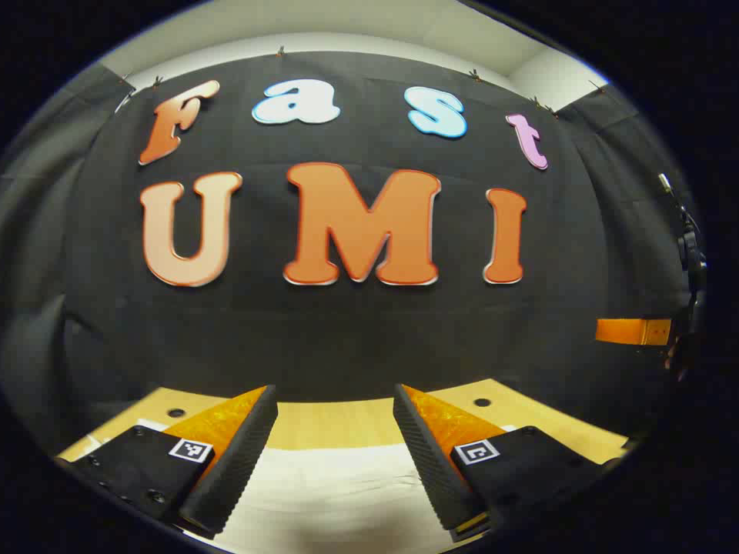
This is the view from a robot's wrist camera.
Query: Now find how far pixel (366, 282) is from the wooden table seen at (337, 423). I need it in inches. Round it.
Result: 18 inches
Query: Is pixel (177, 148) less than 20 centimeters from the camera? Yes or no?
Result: no
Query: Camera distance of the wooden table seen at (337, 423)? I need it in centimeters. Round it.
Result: 56 centimeters
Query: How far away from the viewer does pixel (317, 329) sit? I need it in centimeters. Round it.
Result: 64 centimeters
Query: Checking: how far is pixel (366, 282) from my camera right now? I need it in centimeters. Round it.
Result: 66 centimeters
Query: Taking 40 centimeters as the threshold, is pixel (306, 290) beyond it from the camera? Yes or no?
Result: yes
